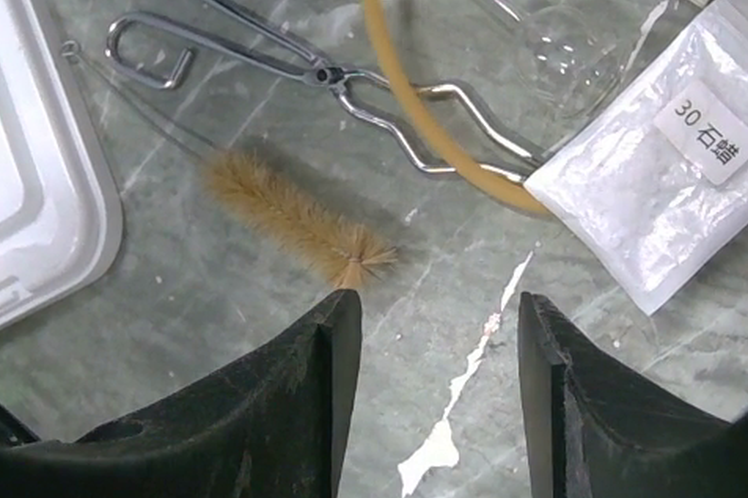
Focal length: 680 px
Measuring distance in pixels from the image's bottom edge, which of the white packet at 745,77 or the brush at 338,245 is farther?
the white packet
Is the white packet at 745,77 the wrong answer to 'which is more to the left in this image, the white packet at 745,77 or the brush at 338,245?'
yes
If a flashlight at the white packet at 745,77 were aimed straight at the brush at 338,245, which way across the photo would its beam point, left or right?
left
With a dark bar growing down from the image's top, would the white packet at 745,77 stay uncovered longer than the brush at 338,245?
no
